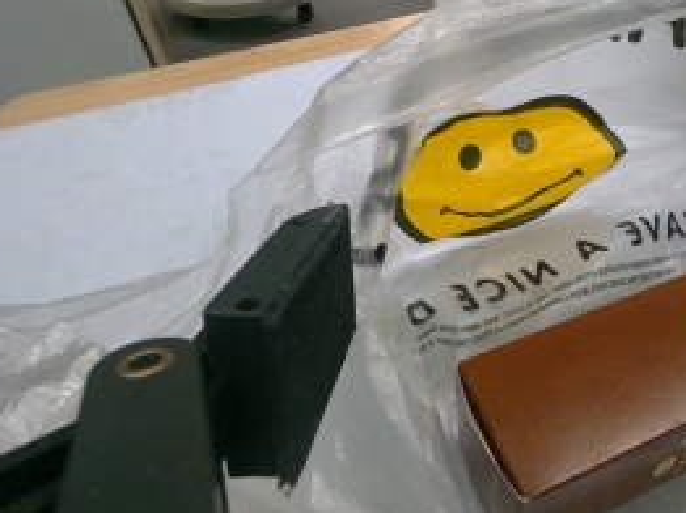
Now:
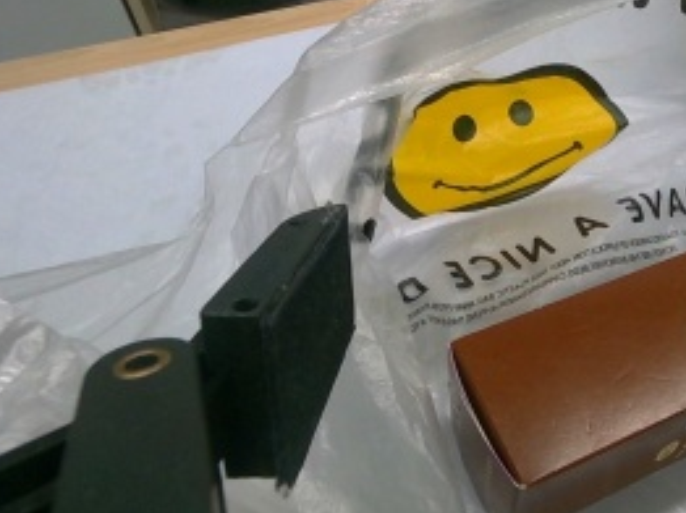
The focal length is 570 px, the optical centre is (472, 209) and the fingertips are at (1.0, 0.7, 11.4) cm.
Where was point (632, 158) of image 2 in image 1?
[631, 183]
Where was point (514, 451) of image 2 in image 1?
[517, 466]
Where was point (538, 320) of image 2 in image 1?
[541, 341]
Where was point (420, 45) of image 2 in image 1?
[427, 80]
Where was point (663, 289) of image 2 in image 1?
[660, 310]
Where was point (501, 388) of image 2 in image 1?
[505, 406]
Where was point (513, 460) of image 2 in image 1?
[516, 475]
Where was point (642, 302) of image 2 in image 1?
[639, 324]
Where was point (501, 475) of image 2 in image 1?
[505, 489]
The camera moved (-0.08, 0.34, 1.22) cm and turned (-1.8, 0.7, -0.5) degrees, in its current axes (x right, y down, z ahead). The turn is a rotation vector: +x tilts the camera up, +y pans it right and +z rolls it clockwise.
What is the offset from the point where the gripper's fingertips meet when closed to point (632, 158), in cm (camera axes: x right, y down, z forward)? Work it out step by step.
Match in image 1: (631, 183)
Lens distortion: small
Without the rotation = (631, 183) rotated by (1.8, -0.7, 0.5) degrees = (624, 166)
Parallax in x = 624 - 632 = -8 px, too small to triangulate
Depth by eye ~ 29.8 cm
Right of the camera = (x - centre x) * depth / focal length = (632 - 472) * 29.8 / 570 = 8.4 cm
Down from the camera = (y - centre y) * depth / focal length = (158 - 209) * 29.8 / 570 = -2.7 cm
Offset = (right, down, depth) - fingertips = (8.4, -2.7, 29.8) - (1.0, 0.7, 11.4) = (7.4, -3.4, 18.4) cm
If I closed now, would that point be between the fingertips? no
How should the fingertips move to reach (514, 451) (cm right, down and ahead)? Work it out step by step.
Match in image 1: (517, 466)
Lens distortion: small
Without the rotation = (517, 466) rotated by (1.8, -0.7, 0.5) degrees = (507, 445)
Parallax in x = 507 - 514 = -7 px, too small to triangulate
Depth by eye ~ 15.2 cm
Right of the camera = (x - centre x) * depth / focal length = (514 - 472) * 15.2 / 570 = 1.1 cm
Down from the camera = (y - centre y) * depth / focal length = (451 - 209) * 15.2 / 570 = 6.5 cm
Offset = (right, down, depth) - fingertips = (1.1, 6.5, 15.2) - (1.0, 0.7, 11.4) = (0.1, 5.8, 3.8) cm
If I closed now, would that point be between the fingertips? no
